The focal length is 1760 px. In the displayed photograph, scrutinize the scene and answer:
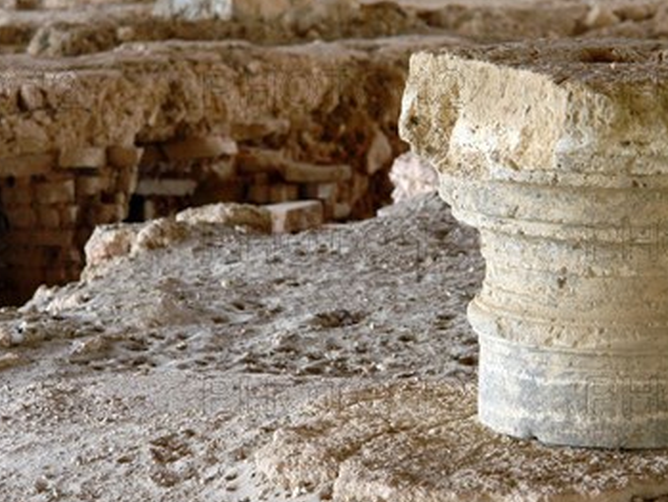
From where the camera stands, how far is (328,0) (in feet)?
38.6

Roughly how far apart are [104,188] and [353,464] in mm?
6201

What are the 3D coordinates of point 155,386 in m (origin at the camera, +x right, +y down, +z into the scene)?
(-0.55, 0.42, 5.45)

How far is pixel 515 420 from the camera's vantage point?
168 inches

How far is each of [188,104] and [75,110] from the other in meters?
0.78

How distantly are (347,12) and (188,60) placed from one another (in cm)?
182

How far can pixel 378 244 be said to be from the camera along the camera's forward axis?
7.55 meters

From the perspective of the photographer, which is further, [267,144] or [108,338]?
[267,144]

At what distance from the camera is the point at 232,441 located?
4.65 meters

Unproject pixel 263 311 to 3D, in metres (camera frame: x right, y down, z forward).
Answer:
(-0.27, 0.23, 6.75)

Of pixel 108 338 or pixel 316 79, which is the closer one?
pixel 108 338

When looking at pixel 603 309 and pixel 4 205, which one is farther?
pixel 4 205

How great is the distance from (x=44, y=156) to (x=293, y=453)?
5.84m

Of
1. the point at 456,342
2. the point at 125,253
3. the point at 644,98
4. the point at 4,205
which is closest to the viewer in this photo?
the point at 644,98

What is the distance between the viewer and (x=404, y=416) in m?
4.51

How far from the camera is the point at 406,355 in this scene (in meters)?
5.96

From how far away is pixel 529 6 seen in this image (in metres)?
12.7

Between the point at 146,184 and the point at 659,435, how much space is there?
22.3ft

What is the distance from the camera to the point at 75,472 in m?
4.64

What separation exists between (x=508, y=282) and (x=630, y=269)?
32cm

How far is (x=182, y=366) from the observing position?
19.6 ft

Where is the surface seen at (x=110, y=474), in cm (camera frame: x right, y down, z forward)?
(-58, 58, 458)

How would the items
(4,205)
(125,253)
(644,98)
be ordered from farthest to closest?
(4,205) → (125,253) → (644,98)
